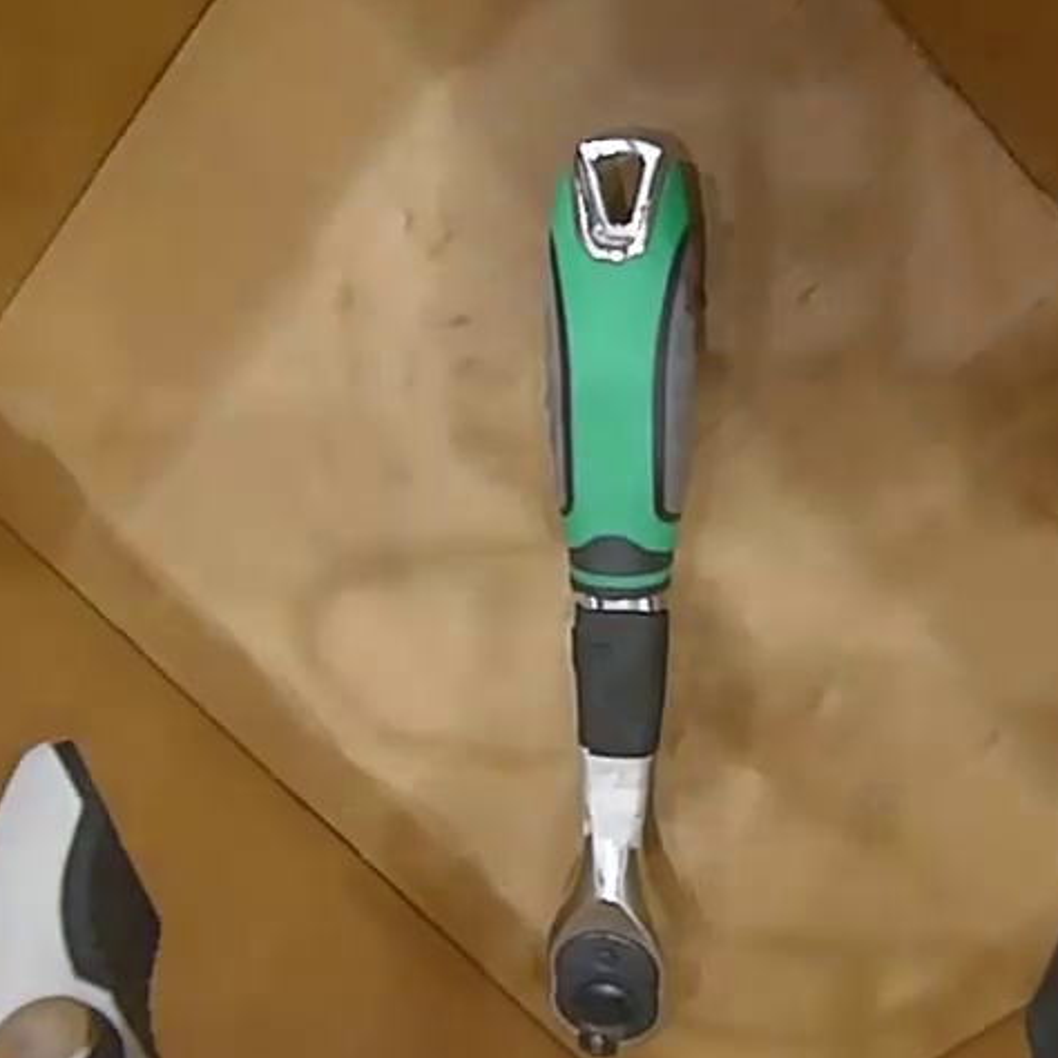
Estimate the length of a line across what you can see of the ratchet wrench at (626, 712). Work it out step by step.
Real span ~ 20.2 cm
Edge pixels: (626, 132), (626, 1047)
Apparent span = 1047 - 132 = 915 px
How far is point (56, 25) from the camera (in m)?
0.183
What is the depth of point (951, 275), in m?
0.214
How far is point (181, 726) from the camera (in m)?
0.268
